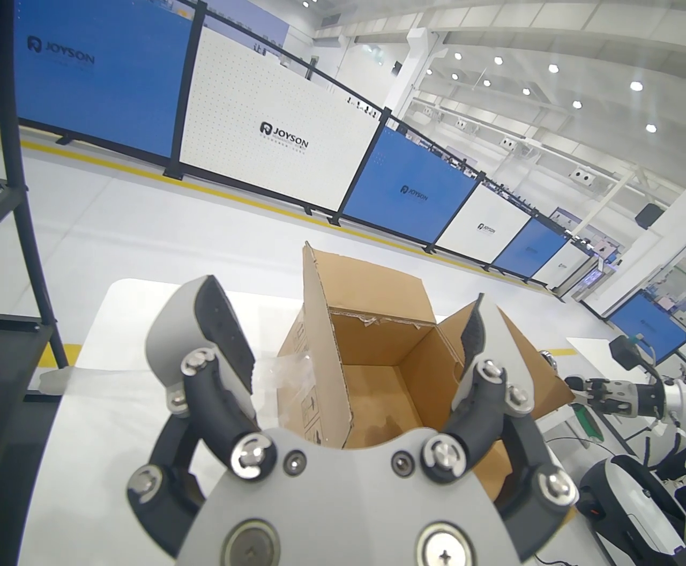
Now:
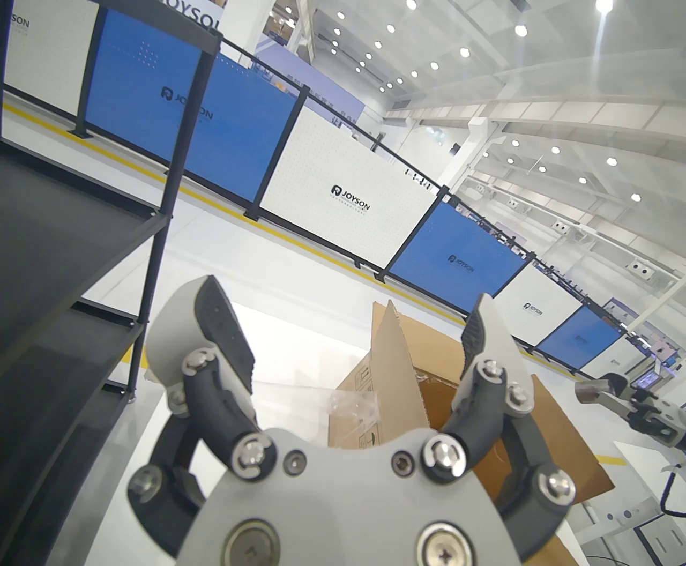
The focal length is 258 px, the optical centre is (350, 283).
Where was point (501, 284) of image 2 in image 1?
[455, 209]
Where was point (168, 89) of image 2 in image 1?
[35, 39]
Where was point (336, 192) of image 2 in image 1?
[266, 130]
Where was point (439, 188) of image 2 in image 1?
[382, 113]
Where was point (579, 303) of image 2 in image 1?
[528, 216]
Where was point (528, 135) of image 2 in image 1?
[470, 45]
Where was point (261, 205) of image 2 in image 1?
[181, 159]
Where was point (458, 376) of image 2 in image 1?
[409, 311]
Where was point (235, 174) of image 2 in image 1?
[141, 127]
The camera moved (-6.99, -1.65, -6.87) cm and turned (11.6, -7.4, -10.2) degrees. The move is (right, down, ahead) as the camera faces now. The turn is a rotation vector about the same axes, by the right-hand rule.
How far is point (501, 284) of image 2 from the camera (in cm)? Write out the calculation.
Same point in image 1: (455, 209)
Lens distortion: small
Without the rotation = (455, 209) rotated by (-11.6, 7.4, 10.2) degrees = (500, 283)
Disparity in x = 500 - 501 = -1 px, too small to triangulate
Estimated depth ~ 311.9 cm
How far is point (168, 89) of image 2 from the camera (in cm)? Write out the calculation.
Same point in image 1: (35, 39)
Lens distortion: too large to triangulate
Estimated depth ~ 184.7 cm
